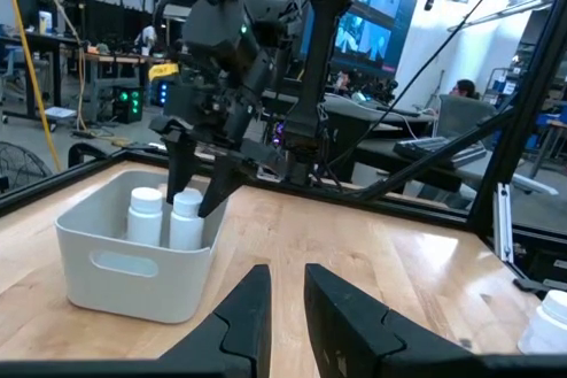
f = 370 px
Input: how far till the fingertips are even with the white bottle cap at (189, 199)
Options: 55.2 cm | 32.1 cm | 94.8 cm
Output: 32.1 cm
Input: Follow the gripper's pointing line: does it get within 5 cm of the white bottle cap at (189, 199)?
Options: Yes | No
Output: No
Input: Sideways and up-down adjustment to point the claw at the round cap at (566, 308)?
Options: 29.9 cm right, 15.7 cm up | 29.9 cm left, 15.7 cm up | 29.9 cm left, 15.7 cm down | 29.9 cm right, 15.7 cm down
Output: 29.9 cm right, 15.7 cm down
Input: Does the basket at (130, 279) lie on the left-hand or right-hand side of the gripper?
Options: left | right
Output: left
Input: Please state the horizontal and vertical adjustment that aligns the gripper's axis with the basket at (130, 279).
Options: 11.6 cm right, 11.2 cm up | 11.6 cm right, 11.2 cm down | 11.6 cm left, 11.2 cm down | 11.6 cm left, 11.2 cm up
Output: 11.6 cm left, 11.2 cm down
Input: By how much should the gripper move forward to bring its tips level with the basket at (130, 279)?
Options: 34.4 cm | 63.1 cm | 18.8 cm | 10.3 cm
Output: 18.8 cm
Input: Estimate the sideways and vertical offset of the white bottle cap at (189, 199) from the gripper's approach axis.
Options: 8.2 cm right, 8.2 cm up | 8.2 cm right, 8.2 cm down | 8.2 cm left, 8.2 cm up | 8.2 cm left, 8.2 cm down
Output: 8.2 cm left, 8.2 cm down
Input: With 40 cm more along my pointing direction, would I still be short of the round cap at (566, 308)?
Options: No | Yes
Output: No
